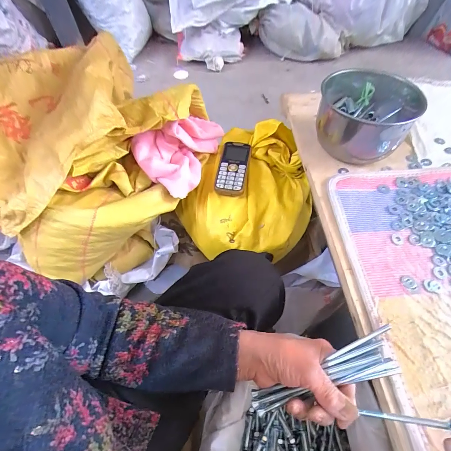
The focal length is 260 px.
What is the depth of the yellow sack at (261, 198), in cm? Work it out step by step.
Endpoints: (273, 119), (273, 262)
Real size: about 29.4 cm
Apparent size = 262 - 119 = 143 px
Distance from the camera = focal length * real size / apparent size = 260 * 29.4 / 143 = 53.5 cm
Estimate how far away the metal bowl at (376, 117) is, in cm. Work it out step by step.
Endpoints: (317, 111), (425, 111)
Real size: about 19.5 cm
Apparent size = 425 - 317 = 108 px
Distance from the camera = focal length * real size / apparent size = 260 * 19.5 / 108 = 46.9 cm
